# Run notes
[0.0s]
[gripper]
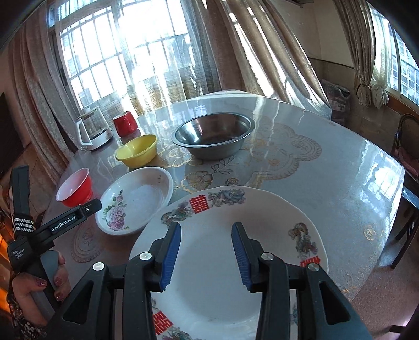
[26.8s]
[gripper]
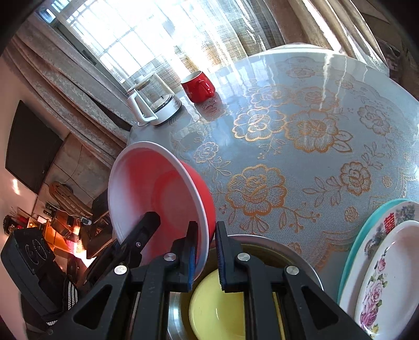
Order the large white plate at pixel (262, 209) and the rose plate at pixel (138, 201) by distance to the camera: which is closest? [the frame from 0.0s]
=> large white plate
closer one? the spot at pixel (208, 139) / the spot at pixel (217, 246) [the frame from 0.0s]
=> spot at pixel (217, 246)
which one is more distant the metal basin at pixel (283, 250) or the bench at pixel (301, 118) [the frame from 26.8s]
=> bench
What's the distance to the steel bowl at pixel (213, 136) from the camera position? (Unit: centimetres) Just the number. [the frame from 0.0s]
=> 36.8
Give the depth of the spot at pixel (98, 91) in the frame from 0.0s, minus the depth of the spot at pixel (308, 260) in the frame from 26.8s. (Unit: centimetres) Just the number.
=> 82.7
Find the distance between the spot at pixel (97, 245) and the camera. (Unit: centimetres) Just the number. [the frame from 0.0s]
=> 20.8
